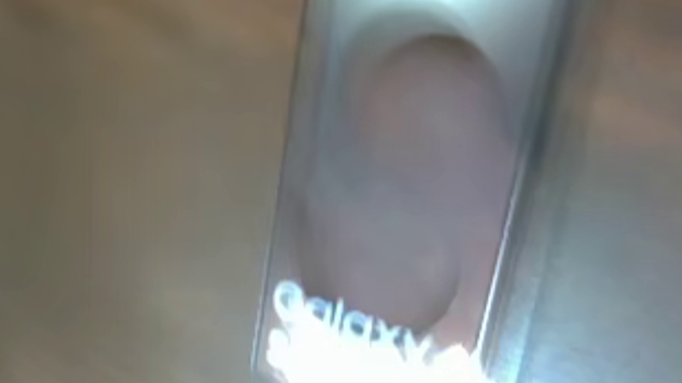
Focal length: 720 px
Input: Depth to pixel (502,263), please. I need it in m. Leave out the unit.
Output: 0.208
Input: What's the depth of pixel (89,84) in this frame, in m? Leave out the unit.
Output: 0.283
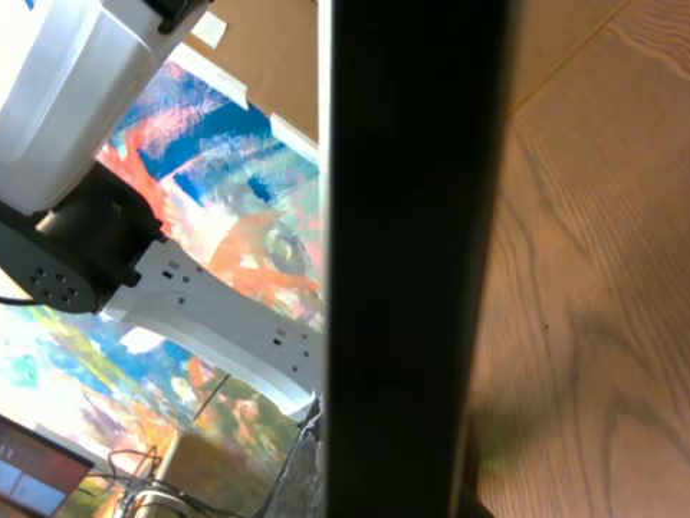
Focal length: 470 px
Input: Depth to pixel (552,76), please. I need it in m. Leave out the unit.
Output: 0.772
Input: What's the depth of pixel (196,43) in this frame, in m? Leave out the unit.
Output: 0.813
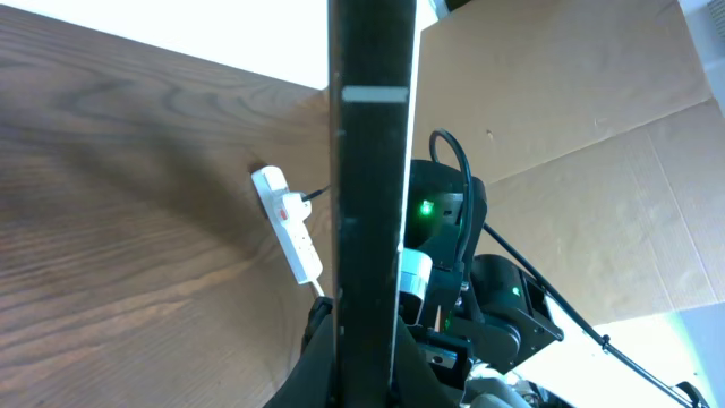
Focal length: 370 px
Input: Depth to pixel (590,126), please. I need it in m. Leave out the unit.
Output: 0.807
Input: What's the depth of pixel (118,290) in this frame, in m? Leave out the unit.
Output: 0.361
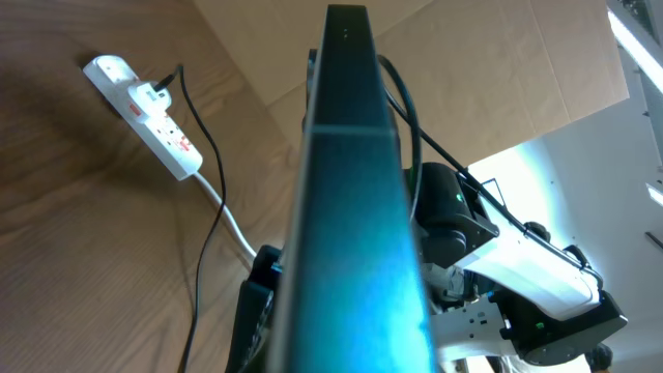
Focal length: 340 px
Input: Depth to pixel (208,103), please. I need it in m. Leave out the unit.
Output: 0.698
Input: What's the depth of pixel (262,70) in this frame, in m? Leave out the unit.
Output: 0.877
